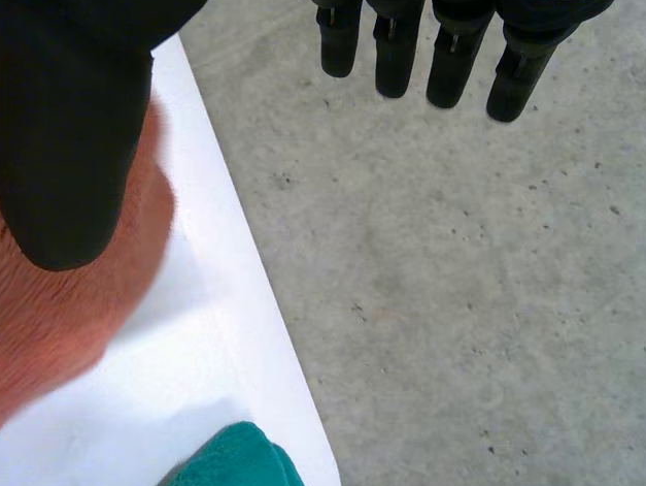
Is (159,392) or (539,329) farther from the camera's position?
(539,329)

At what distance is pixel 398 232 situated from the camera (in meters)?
0.54

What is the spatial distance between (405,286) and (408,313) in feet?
0.12

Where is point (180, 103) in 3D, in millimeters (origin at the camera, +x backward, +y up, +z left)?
(-511, 177, 181)

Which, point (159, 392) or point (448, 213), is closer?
point (159, 392)

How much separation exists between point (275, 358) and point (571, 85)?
49.1 centimetres

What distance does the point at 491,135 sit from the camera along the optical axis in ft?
1.67

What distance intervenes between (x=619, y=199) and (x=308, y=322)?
420 millimetres

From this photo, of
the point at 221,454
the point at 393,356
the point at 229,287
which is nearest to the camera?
the point at 221,454

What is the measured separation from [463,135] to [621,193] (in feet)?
0.65

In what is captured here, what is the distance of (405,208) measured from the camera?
1.765 feet

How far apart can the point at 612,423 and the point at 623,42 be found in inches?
17.94

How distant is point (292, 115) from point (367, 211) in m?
0.17

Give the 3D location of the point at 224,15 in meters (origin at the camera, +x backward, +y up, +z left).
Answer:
(-0.576, 0.326, 0.142)

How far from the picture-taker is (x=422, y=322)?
0.54 metres

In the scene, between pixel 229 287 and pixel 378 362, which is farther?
pixel 378 362

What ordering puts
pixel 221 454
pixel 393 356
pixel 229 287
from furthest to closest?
pixel 393 356 → pixel 229 287 → pixel 221 454

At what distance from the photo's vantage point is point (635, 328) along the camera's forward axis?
1.598 feet

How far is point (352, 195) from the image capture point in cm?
55.2

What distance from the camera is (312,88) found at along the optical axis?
555mm

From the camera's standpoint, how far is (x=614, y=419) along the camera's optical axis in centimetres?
49.8

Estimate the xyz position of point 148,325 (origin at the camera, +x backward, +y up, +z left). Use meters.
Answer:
(-0.310, -0.063, 0.134)

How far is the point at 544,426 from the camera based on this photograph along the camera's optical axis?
0.52 meters
